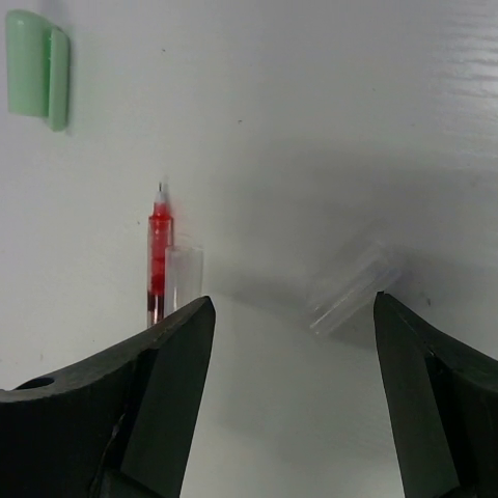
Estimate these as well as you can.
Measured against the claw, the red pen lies left.
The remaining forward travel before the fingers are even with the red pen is 4 centimetres.
